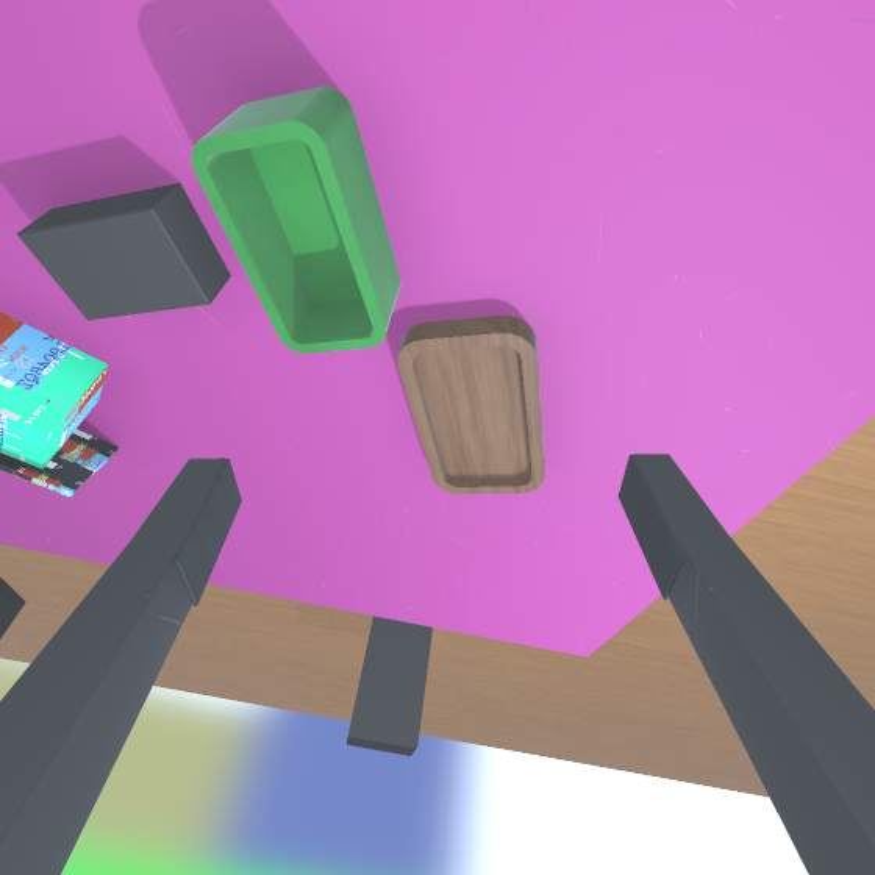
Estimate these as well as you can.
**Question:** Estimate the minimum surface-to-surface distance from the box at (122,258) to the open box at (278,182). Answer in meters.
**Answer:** 0.039 m

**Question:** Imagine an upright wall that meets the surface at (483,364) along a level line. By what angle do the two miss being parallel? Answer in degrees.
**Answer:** 90°

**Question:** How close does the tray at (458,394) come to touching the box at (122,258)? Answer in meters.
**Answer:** 0.103 m

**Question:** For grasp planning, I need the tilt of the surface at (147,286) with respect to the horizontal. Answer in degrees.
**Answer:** 0°

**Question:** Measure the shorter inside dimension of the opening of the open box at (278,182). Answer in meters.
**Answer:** 0.045 m

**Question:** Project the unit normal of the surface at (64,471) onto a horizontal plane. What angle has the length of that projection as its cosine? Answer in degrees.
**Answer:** 37°

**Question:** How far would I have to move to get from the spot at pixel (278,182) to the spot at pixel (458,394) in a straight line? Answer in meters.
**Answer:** 0.153 m

